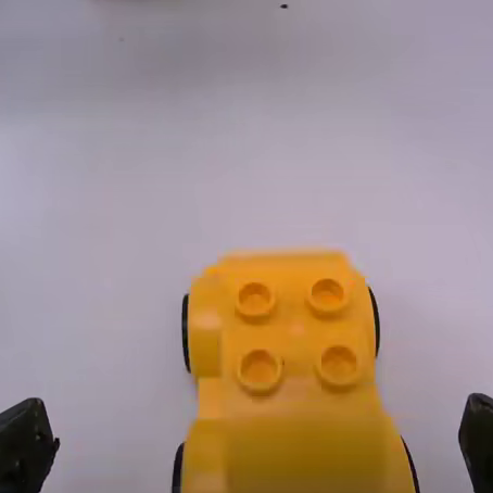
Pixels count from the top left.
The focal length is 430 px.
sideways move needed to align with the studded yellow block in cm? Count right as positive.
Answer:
0.8
